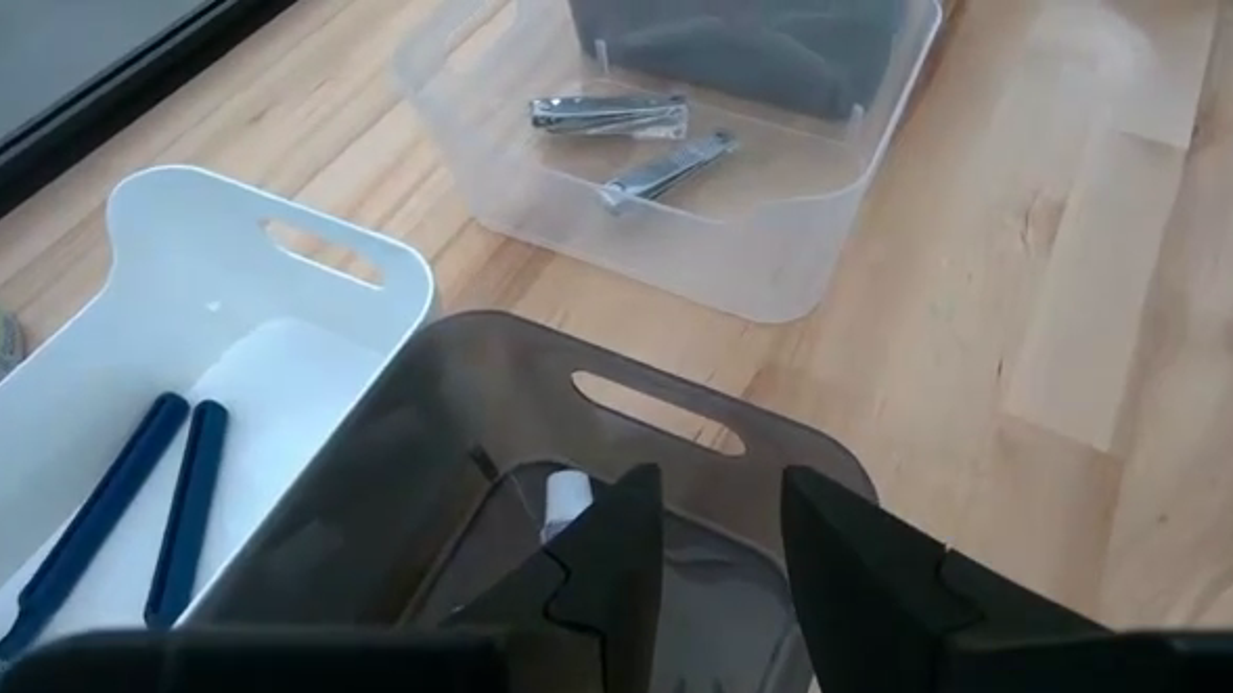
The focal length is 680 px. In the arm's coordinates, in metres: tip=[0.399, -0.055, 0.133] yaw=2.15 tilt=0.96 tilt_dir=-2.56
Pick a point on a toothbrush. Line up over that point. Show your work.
Toothbrush: pixel (51, 587)
Spot straight below the gripper: (694, 680)
Error right in the picture ≈ -0.225 m
Error up in the picture ≈ 0.027 m
Picture right, in the arm's axes = (cos(yaw), sin(yaw)) = (cos(2.15), sin(2.15)) = (-0.547, 0.837)
Picture up, in the arm's axes = (-sin(yaw), cos(yaw)) = (-0.837, -0.547)
Move = error right * picture right + error up * picture up = -0.225 * (-0.547, 0.837) + 0.027 * (-0.837, -0.547) = (0.100, -0.203) m
Goal = tip + move = (0.399, -0.055) + (0.100, -0.203) = (0.499, -0.258) m
Distance to move = sqrt(0.100^2 + (-0.203)^2) = 0.226 m
Already lined up (within 0.02 m)? 0.226 >= 0.02, so no
